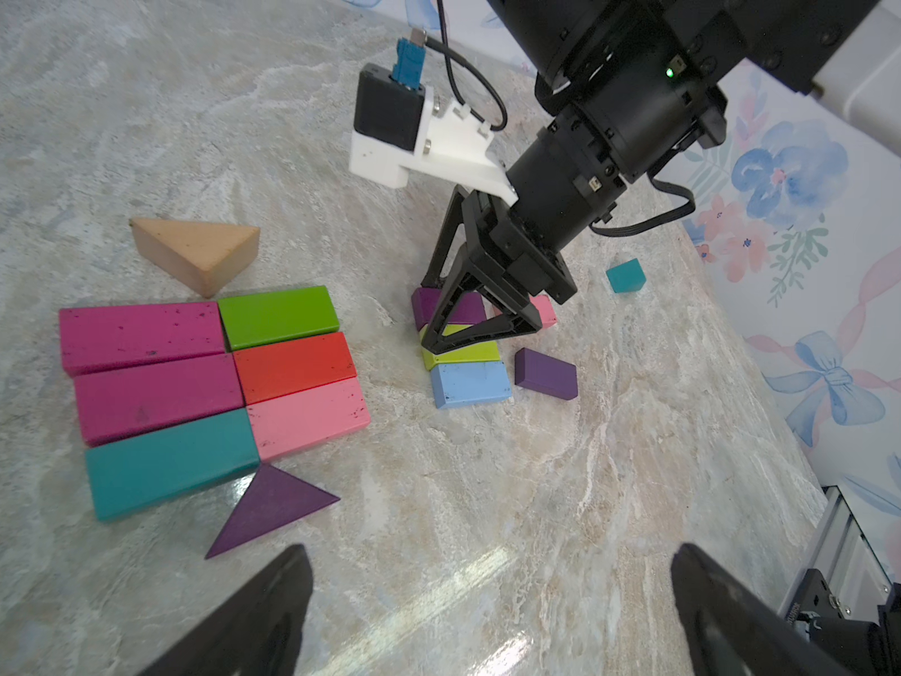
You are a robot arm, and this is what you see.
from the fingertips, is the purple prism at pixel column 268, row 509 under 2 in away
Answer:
no
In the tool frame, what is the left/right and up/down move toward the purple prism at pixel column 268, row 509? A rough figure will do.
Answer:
You'd move 10 cm left and 6 cm down.
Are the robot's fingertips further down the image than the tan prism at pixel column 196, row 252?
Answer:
Yes.
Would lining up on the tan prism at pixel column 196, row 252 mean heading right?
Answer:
no
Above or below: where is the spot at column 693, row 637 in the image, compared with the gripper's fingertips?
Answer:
The spot at column 693, row 637 appears below the gripper's fingertips in the image.
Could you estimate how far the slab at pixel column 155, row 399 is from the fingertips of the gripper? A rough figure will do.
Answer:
Close to 18 cm.
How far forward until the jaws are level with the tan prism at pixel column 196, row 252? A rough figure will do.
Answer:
Approx. 14 cm.
